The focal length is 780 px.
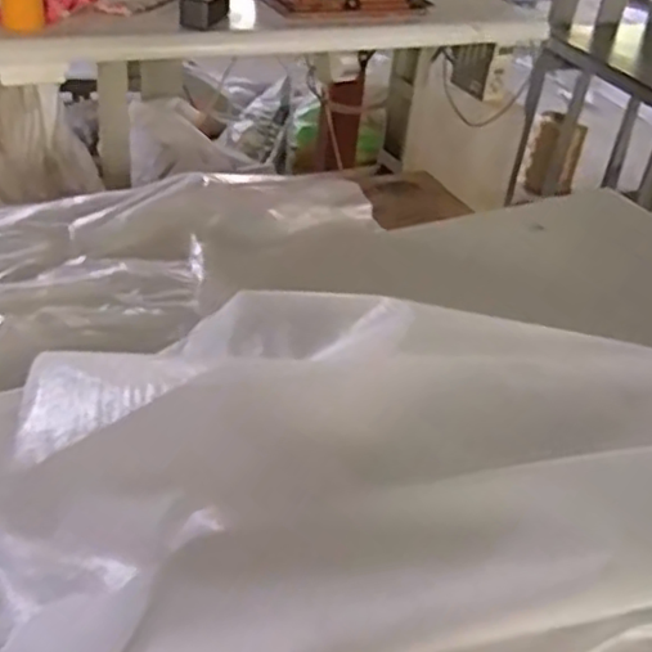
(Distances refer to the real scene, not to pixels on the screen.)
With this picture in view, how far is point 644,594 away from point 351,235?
853mm

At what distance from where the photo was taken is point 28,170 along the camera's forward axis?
64.51 inches

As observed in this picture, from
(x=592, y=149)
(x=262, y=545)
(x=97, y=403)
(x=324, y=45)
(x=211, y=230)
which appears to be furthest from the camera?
(x=592, y=149)

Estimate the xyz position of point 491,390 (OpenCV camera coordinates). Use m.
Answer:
(0.111, 0.043, 0.526)

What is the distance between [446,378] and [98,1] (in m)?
1.013

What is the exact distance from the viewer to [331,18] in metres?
1.374

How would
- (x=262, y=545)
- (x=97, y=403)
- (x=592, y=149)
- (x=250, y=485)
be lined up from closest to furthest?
(x=262, y=545)
(x=97, y=403)
(x=250, y=485)
(x=592, y=149)

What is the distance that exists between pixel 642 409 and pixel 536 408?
0.293ft

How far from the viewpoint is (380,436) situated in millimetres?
509

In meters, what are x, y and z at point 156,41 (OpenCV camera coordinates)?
(-0.282, -0.473, 1.264)

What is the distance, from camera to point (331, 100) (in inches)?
74.07

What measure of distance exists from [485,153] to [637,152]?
22.91 inches

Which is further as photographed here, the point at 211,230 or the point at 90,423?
the point at 211,230

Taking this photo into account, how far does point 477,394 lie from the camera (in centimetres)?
52.1

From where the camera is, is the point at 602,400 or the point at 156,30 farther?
the point at 156,30

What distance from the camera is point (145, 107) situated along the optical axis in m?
1.859

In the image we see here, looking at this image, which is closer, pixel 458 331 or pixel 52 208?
pixel 458 331

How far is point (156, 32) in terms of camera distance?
1.256 meters

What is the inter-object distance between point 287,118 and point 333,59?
2.179 feet

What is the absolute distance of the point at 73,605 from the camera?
61.0cm

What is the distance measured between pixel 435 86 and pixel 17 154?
922 mm

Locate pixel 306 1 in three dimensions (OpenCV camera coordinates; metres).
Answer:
(-0.034, -0.568, 1.336)

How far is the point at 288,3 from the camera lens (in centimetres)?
134.8
